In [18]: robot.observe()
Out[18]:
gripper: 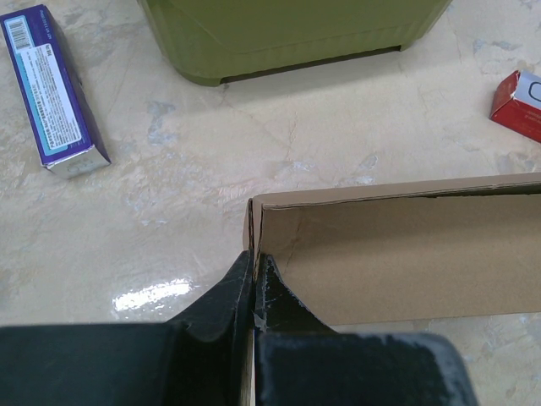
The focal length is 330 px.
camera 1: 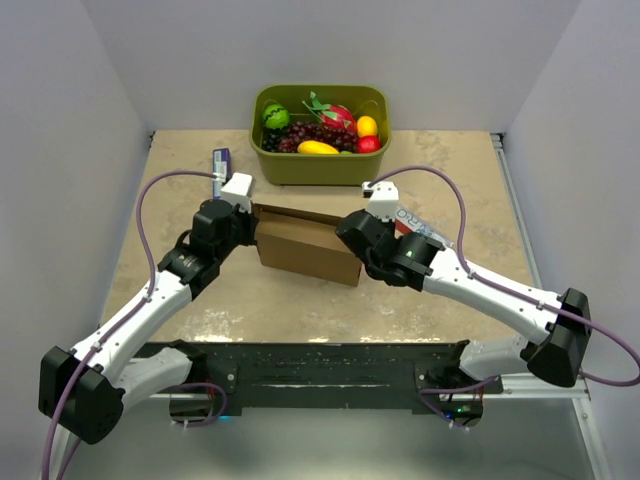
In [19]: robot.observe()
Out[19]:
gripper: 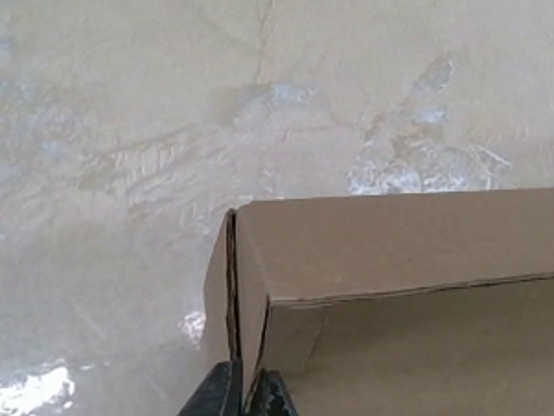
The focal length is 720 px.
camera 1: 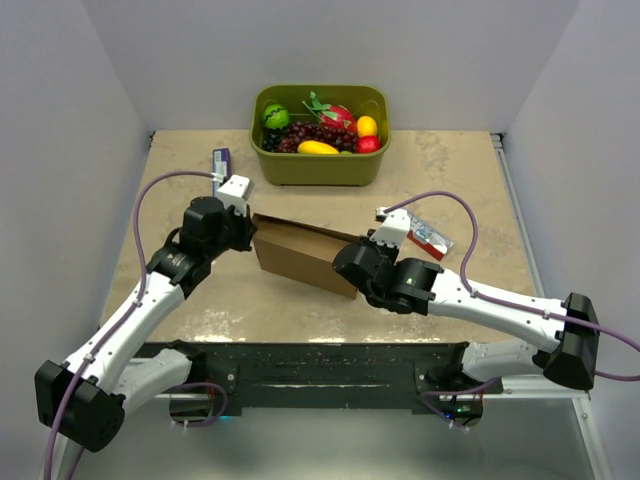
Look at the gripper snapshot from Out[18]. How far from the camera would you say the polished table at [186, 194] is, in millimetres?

343 millimeters

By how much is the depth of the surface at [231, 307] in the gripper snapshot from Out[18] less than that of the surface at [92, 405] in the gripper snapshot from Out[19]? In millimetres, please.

230 millimeters

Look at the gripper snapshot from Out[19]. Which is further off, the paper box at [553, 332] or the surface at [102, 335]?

The surface at [102, 335]

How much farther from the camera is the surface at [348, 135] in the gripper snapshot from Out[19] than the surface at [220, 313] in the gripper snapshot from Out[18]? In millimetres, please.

285 millimeters

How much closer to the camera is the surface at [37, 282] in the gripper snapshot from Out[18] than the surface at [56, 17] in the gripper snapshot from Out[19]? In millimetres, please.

60 millimeters

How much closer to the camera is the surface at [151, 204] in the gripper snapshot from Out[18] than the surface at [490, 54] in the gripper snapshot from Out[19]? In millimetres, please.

51 millimeters

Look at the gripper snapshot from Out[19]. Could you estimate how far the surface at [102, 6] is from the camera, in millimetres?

371 millimeters

